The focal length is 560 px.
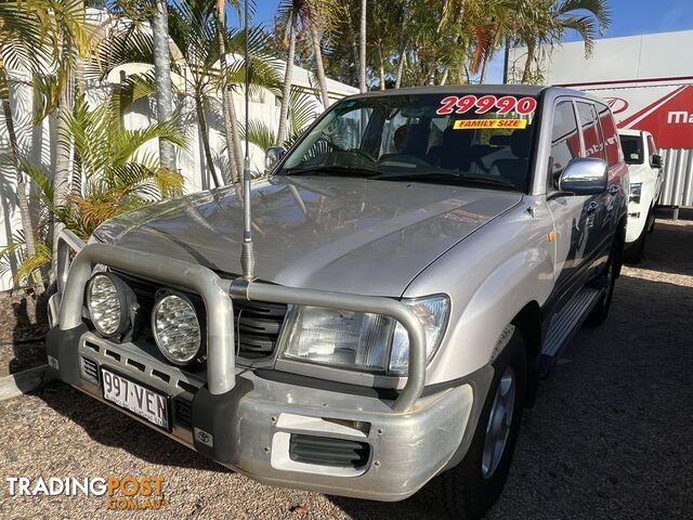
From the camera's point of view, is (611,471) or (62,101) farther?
(62,101)

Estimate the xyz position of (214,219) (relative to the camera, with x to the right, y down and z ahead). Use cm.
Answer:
(-59, -18, 249)

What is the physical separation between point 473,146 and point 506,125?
0.72 feet

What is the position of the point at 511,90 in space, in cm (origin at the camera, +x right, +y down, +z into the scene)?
(98, -101, 330)

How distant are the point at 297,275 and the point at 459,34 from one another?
8353 millimetres

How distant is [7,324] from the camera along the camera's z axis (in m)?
4.26

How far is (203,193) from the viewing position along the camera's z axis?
319cm

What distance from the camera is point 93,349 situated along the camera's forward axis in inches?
87.9

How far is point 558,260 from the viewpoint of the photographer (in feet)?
9.45

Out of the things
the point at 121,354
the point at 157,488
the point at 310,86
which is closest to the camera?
the point at 121,354

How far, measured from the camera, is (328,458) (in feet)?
5.89

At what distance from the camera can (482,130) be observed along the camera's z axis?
10.1 ft

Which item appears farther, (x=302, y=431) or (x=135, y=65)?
(x=135, y=65)

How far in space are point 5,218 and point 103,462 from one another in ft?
10.2

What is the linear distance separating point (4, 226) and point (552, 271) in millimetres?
4546

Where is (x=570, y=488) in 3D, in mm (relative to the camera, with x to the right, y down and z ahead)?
(1044, 1064, 2596)

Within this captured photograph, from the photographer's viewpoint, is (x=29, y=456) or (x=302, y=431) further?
(x=29, y=456)

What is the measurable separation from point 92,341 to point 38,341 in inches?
82.3

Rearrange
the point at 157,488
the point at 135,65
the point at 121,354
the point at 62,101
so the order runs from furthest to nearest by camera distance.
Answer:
the point at 135,65 > the point at 62,101 > the point at 157,488 > the point at 121,354

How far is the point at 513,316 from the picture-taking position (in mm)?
2201

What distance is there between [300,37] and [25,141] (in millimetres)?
3710

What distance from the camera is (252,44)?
6441 millimetres

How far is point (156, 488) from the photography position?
99.4 inches
